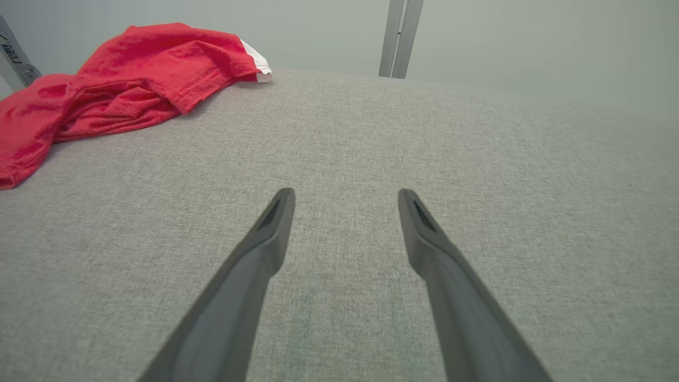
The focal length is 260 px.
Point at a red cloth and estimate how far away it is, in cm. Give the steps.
Position in the image: (156, 69)
Endpoints: (97, 50), (131, 130)
Apparent span = sqrt((131 - 97)**2 + (130 - 50)**2) = 87 px
True span ~ 8.2 cm
Distance = focal length * true span / apparent span = 260 * 8.2 / 87 = 24.5 cm
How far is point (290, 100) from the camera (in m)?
0.29
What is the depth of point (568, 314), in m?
0.14
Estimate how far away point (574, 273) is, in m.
0.16
